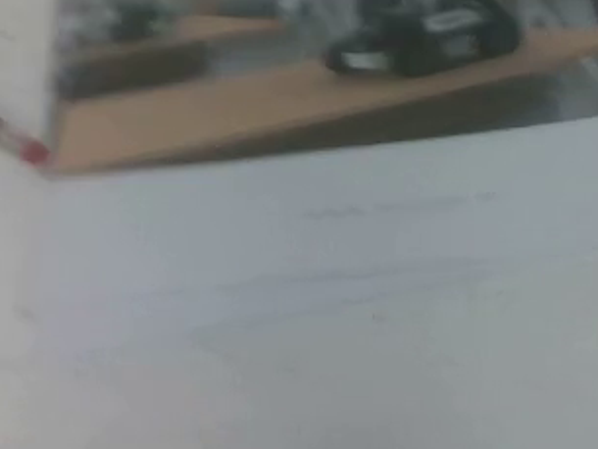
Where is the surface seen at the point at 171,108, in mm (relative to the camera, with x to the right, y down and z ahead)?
(-41, -37, 379)

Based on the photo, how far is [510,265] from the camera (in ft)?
1.003

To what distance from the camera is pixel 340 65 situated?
0.378 m

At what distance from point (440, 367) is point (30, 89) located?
187 mm

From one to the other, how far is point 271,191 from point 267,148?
19 millimetres

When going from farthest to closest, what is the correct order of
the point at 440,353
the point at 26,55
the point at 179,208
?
the point at 26,55, the point at 179,208, the point at 440,353

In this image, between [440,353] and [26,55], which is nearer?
[440,353]

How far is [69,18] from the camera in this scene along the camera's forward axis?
427mm

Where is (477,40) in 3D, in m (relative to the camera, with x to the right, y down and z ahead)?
(0.057, -0.059, 0.374)

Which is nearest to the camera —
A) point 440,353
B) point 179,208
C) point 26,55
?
point 440,353

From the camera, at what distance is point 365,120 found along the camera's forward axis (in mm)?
356

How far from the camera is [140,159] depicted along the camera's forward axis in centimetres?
36.4

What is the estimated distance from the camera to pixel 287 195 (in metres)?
0.340

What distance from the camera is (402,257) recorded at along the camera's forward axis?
0.315m

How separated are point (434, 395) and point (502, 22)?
14.6 centimetres

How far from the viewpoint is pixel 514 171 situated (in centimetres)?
32.9

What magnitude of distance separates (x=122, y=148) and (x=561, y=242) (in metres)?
0.141

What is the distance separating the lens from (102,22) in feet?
1.382

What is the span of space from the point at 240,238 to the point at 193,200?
0.023 metres

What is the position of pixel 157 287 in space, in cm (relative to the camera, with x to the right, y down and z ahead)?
(-3.8, 1.7, 32.6)

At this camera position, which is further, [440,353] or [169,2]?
[169,2]

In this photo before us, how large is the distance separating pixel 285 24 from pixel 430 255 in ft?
0.398
